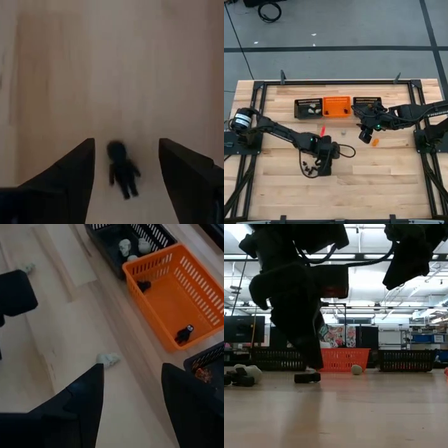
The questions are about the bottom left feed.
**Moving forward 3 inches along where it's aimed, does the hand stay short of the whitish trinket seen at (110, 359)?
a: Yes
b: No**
a

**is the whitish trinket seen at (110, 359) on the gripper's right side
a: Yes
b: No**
b

